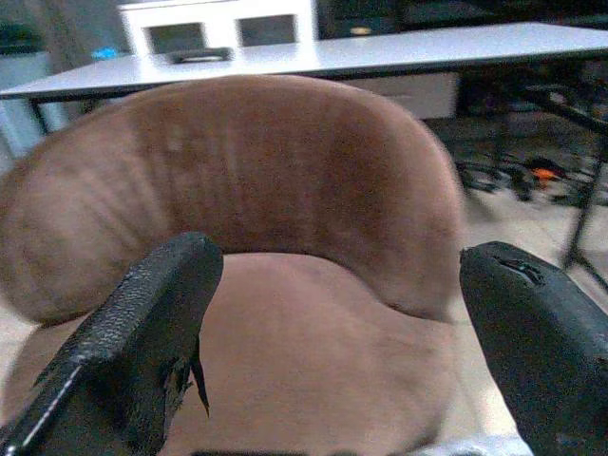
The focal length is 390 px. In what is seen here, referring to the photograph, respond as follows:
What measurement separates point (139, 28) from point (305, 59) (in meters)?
0.811

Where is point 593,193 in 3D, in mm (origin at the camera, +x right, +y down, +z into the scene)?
(864, -104, 1160)

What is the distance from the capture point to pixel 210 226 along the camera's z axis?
0.858 m

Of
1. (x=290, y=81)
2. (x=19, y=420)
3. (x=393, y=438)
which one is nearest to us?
(x=19, y=420)

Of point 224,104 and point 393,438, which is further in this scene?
point 224,104

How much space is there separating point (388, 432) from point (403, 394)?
60 millimetres

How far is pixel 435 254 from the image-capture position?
61.5 centimetres

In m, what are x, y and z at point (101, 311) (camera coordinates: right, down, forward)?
(-0.034, 0.014, 0.065)

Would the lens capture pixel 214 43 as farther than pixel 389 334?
Yes

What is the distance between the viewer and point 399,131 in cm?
69.8

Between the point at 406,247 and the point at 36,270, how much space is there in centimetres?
63.8

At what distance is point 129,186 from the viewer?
2.626 ft

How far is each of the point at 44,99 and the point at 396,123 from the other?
893mm

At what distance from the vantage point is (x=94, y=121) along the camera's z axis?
0.808 m

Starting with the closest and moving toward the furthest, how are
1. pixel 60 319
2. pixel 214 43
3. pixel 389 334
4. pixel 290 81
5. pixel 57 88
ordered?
pixel 389 334 < pixel 60 319 < pixel 290 81 < pixel 57 88 < pixel 214 43

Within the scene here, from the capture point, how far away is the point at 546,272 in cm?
7.6

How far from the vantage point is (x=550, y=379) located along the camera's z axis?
6.8 centimetres

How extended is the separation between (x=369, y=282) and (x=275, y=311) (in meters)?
0.191

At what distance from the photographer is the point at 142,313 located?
0.065 m

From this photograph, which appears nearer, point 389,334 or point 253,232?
point 389,334

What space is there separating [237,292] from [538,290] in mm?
695

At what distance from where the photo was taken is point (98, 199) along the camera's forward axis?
0.762 m

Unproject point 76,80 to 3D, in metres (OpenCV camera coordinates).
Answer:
(-0.645, -0.417, 1.094)
